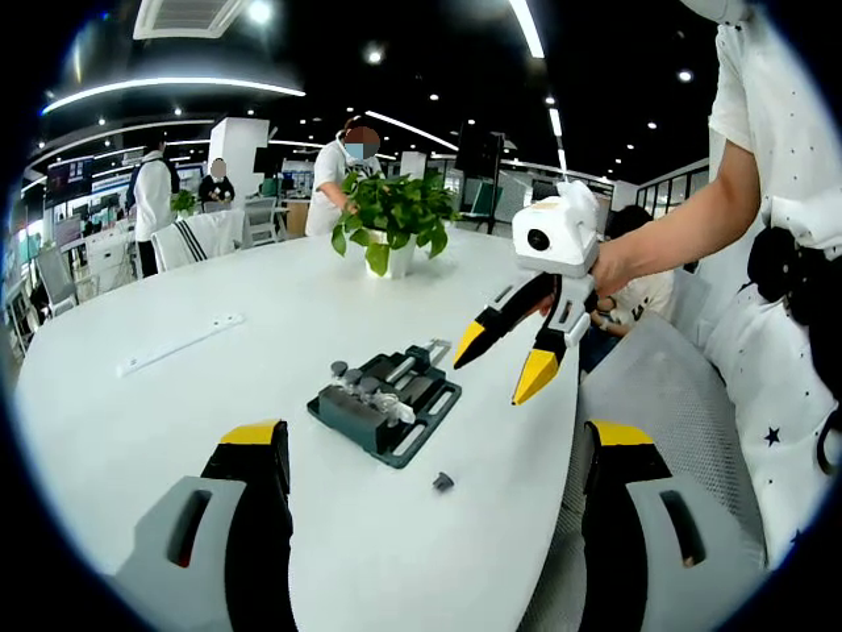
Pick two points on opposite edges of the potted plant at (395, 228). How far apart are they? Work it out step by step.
Actual span ≈ 27.1 cm
Opposite edges: (395, 178), (395, 277)
Span in the image = 277 − 178 = 99 px
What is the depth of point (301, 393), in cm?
31.7
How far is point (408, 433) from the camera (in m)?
0.282
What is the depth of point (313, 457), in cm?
23.4
